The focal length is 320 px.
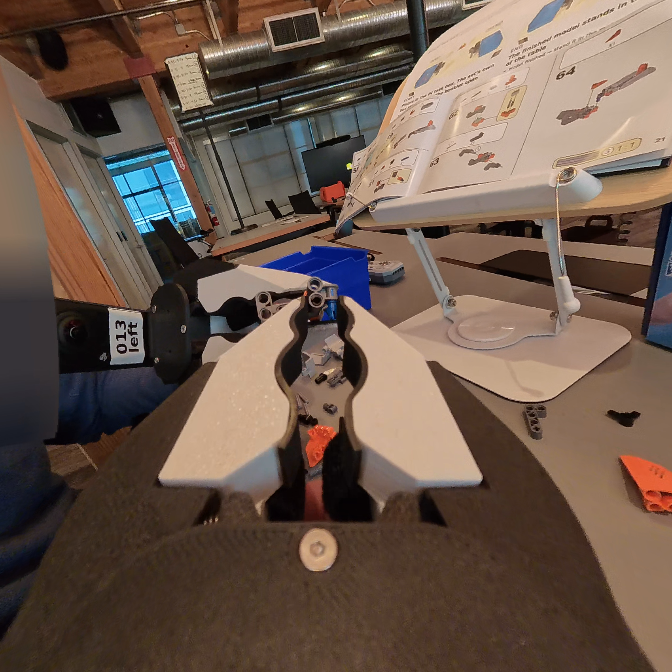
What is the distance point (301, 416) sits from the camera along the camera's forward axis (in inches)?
13.23

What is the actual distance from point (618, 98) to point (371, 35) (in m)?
5.51

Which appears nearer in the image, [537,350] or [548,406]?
[548,406]

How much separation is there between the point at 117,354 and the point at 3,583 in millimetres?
175

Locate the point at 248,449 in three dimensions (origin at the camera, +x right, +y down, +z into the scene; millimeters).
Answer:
(-19, 25, 68)

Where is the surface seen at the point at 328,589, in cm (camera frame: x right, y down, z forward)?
(-0.1, 3.6, 4.6)

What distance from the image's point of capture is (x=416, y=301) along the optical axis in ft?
1.78

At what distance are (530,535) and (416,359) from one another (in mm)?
49

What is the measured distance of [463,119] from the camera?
0.32m

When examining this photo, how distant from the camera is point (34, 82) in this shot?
3543 mm

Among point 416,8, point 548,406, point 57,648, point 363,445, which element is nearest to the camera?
point 57,648

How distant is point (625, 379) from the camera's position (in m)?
0.29

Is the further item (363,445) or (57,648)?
(363,445)

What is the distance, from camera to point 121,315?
0.22 meters

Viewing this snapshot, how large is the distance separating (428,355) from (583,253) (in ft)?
1.25

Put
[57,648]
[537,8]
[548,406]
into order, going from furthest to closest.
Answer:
[537,8] → [548,406] → [57,648]

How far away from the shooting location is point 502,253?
0.65 m

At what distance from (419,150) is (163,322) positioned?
0.31 m

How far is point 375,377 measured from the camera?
9.0cm

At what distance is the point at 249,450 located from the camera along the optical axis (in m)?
0.07

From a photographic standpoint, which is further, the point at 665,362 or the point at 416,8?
the point at 416,8

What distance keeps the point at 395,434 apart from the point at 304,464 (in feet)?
0.76

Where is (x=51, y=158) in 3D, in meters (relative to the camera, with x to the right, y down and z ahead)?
(-3.383, -2.102, 3.596)
